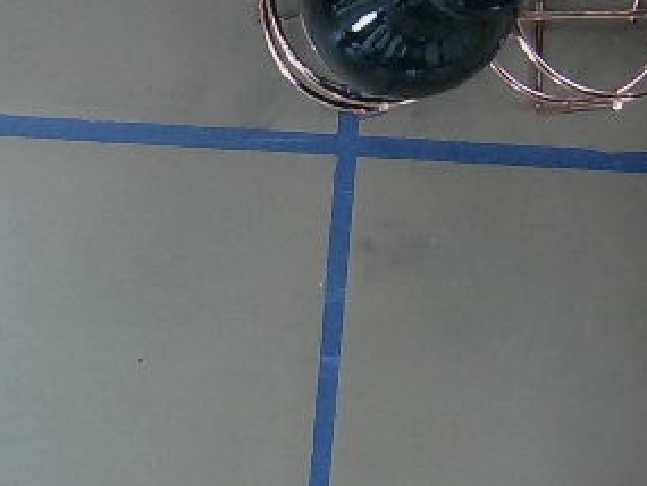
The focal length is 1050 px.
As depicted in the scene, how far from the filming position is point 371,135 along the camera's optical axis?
50.4 cm

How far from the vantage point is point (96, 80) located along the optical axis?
492 millimetres

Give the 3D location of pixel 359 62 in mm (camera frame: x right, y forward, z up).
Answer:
(11, 338, 57)

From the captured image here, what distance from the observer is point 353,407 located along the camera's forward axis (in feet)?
1.690

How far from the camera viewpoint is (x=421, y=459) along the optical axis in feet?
1.706

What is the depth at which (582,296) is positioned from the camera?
1.702 feet

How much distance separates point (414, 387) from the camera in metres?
0.517

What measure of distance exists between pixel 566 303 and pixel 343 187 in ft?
0.400

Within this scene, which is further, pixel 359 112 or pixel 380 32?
pixel 359 112

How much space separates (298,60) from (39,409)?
0.689 ft

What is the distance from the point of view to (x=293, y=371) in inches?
20.14

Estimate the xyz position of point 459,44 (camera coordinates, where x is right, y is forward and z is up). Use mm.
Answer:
(41, 328, 60)

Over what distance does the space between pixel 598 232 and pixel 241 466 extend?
207 millimetres

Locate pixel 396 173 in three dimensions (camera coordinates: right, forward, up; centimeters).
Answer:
(3.4, 50.7, 3.3)

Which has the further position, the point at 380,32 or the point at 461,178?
the point at 461,178

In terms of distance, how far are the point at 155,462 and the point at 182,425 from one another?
23 millimetres

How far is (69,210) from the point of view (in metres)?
0.497

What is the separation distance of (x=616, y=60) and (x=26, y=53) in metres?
0.276

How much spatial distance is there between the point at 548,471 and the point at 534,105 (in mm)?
179

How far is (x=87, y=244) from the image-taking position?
1.636ft
